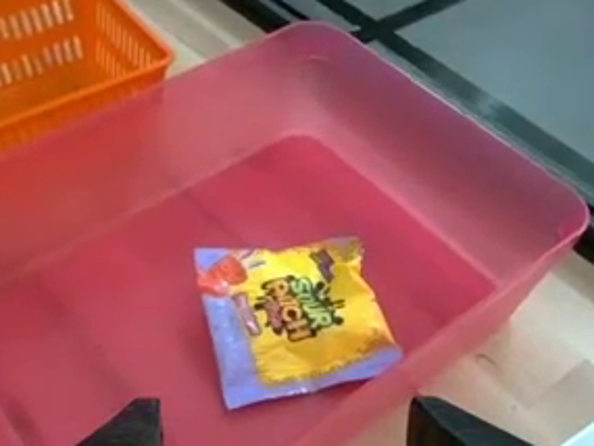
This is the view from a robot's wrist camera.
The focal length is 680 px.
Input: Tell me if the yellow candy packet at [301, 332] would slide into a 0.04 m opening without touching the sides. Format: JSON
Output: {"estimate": false}
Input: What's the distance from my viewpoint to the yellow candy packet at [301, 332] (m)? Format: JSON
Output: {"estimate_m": 0.311}
